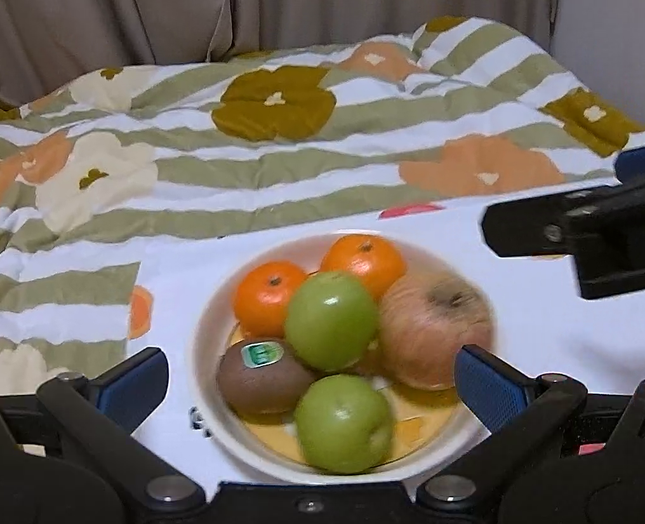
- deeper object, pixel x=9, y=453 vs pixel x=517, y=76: pixel x=517, y=76
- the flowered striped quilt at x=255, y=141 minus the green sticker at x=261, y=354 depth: 619 millimetres
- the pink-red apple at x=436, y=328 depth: 246 millimetres
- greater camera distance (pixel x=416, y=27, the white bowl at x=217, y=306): pixel x=416, y=27
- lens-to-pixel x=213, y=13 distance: 1040 millimetres
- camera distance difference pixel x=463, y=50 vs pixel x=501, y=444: 996 millimetres
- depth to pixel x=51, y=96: 1151 millimetres
